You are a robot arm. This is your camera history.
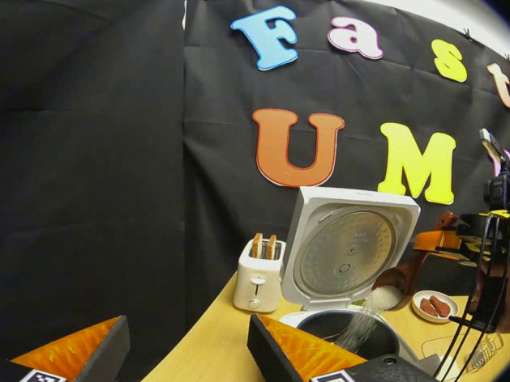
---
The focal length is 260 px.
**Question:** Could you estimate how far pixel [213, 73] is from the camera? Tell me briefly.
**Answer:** Looks like 85.7 cm.

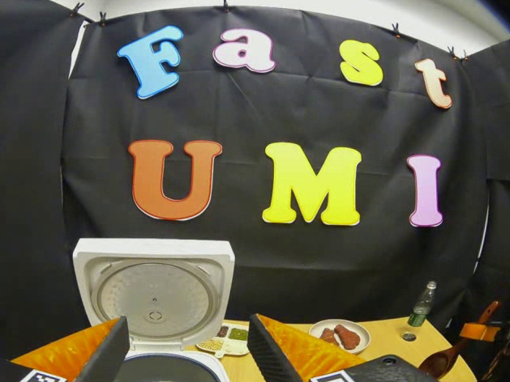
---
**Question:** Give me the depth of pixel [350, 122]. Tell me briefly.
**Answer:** Depth: 81.7 cm.

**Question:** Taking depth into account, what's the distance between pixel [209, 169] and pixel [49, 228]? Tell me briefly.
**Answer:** Just about 59.9 cm.

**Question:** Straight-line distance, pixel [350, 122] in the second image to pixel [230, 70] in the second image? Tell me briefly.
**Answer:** 45.0 cm

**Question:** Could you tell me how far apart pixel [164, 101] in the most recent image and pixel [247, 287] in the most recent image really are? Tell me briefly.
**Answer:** Estimated: 76.9 cm.

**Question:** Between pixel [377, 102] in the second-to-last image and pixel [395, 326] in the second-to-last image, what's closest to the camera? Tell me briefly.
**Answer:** It looks like pixel [395, 326] in the second-to-last image is nearer.

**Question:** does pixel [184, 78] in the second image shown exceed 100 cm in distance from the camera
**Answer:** no

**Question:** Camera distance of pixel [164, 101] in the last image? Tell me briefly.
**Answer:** Depth: 80.0 cm.

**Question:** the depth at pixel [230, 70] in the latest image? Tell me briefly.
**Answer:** Somewhere near 81.2 cm.

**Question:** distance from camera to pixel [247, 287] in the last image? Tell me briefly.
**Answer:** 80.2 cm from the camera.

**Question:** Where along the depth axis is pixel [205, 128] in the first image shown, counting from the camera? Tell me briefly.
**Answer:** Maybe 87.1 cm.

